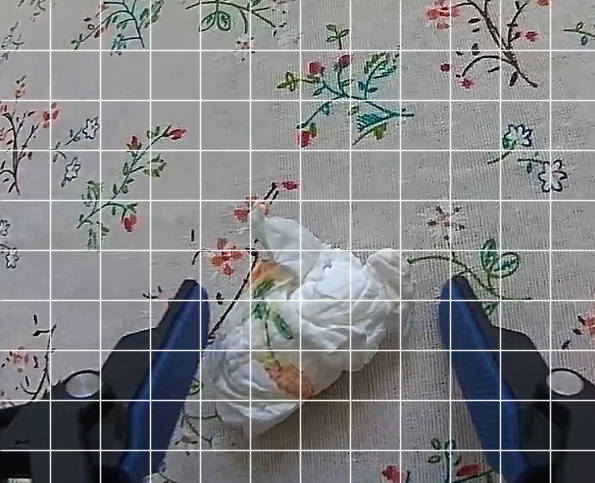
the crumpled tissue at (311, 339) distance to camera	10.7 centimetres.
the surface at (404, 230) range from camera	12.9 centimetres.
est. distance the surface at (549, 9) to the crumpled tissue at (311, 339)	12.2 centimetres.
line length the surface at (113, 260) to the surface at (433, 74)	12.2 centimetres.
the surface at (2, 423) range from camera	7.7 centimetres.
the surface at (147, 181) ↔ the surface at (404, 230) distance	8.9 centimetres.
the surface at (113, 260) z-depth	16.0 centimetres.
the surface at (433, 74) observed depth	13.4 centimetres.
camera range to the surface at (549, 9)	12.4 centimetres.
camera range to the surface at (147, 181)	16.1 centimetres.
